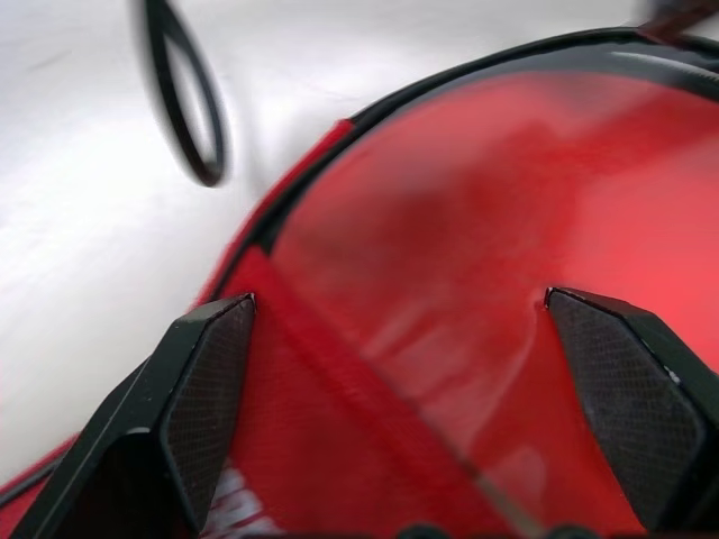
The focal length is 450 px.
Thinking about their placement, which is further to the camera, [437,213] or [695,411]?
[437,213]

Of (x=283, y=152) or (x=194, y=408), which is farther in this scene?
(x=283, y=152)

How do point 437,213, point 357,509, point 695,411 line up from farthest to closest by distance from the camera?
point 437,213, point 357,509, point 695,411

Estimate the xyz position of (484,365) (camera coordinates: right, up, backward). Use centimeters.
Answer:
(2.8, -2.1, -9.7)

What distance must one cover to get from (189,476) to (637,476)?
71mm

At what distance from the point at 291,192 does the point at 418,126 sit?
4.1cm

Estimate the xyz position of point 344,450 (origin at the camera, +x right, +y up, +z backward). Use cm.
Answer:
(-0.3, -3.6, -8.7)

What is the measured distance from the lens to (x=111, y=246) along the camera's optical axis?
129 millimetres

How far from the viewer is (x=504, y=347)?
0.325ft

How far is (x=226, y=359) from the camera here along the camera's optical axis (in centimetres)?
8.2

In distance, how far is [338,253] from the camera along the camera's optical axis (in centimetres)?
10.7

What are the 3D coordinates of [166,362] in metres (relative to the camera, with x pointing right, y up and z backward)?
(-0.030, -0.014, -0.068)

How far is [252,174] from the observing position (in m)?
0.141

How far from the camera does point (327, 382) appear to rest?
0.093 meters

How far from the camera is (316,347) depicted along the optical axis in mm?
97

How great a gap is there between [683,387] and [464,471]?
0.136ft

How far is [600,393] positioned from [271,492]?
6.5 cm

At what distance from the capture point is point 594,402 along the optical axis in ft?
0.270

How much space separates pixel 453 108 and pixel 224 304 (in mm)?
85

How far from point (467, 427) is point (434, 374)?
0.49 inches

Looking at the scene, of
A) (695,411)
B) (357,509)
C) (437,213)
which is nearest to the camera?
(695,411)

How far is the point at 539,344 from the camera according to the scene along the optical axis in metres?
0.099

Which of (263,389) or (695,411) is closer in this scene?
(695,411)
